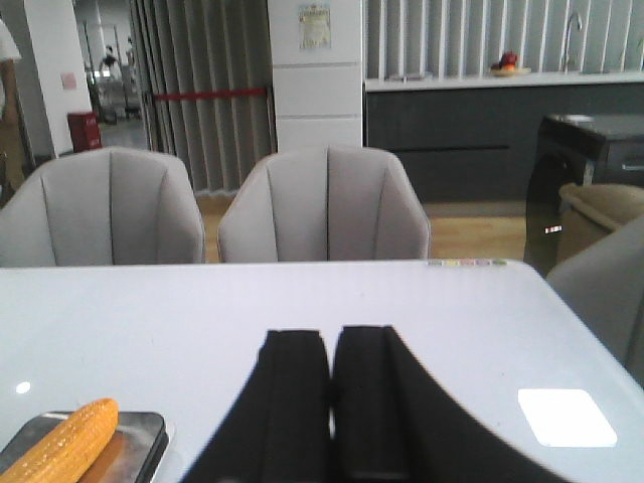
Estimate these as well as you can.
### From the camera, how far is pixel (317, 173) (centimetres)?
119.7 cm

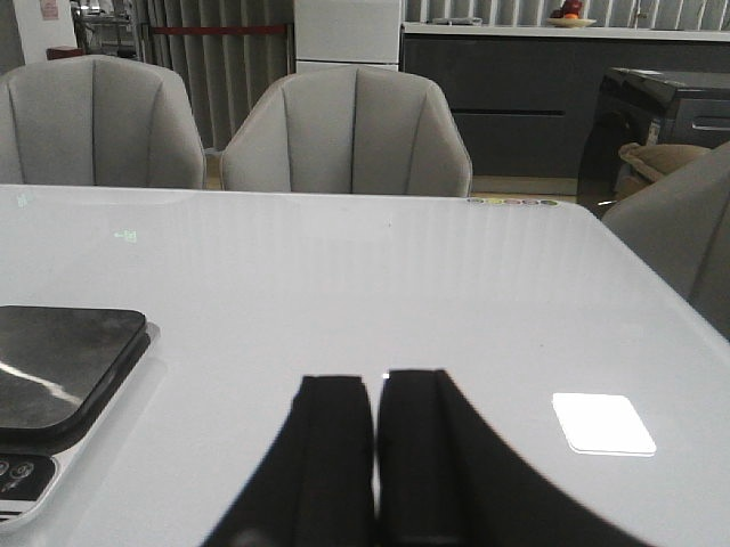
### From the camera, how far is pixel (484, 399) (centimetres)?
42.2 cm

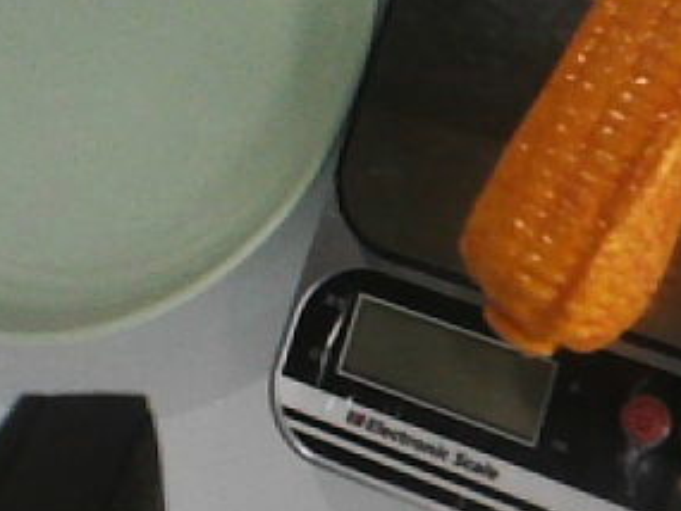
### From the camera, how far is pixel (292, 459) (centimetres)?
33.5 cm

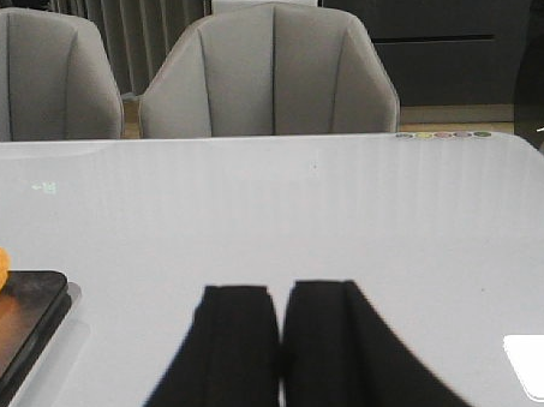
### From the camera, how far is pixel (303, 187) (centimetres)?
69.9 cm

